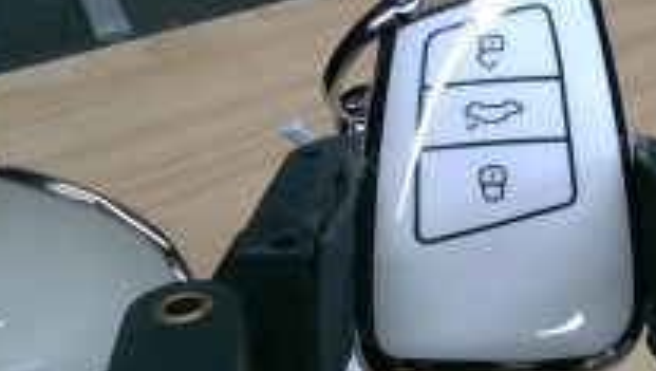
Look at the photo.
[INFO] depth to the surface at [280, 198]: 3.4 in
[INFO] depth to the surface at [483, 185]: 4.1 in
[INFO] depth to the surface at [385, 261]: 3.9 in
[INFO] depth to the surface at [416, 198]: 4.1 in
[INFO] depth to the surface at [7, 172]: 8.9 in
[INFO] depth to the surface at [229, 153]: 14.7 in
